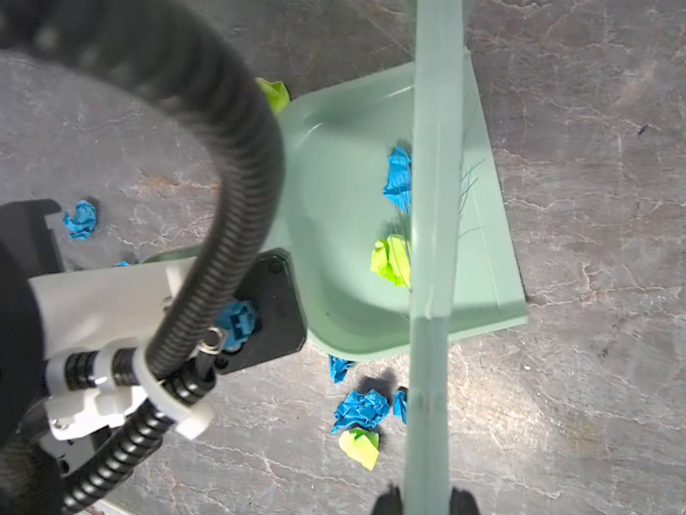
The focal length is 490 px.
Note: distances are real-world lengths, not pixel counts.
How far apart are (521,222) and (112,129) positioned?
283 mm

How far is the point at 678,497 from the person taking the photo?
25.5cm

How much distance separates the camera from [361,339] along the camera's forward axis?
0.295m

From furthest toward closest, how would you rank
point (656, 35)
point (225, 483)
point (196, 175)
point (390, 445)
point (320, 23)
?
point (225, 483)
point (196, 175)
point (390, 445)
point (320, 23)
point (656, 35)

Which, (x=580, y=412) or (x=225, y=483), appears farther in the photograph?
(x=225, y=483)

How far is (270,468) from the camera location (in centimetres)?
36.5

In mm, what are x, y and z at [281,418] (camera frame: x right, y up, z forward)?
(-39, -103, 353)

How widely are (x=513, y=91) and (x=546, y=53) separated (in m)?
0.024

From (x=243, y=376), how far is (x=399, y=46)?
9.04 inches

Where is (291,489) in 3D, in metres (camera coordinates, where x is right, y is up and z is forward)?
(-0.032, -0.152, 0.361)

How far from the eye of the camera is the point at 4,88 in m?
0.398

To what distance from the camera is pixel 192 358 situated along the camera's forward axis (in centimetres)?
15.1

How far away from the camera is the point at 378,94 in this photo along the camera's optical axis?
281 mm

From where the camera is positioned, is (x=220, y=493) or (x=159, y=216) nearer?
(x=159, y=216)

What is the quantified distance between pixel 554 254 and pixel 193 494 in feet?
1.030

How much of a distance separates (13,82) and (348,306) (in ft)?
0.964

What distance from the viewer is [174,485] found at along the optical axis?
0.404m

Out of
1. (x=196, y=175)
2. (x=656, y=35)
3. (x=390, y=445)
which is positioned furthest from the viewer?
(x=196, y=175)

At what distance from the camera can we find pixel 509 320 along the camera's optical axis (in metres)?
0.273

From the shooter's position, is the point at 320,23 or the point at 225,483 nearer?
the point at 320,23

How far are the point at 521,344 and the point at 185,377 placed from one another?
0.644ft

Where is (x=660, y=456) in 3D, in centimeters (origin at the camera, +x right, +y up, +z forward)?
(17.9, -10.5, 25.5)

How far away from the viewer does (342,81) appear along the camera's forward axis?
0.292 meters
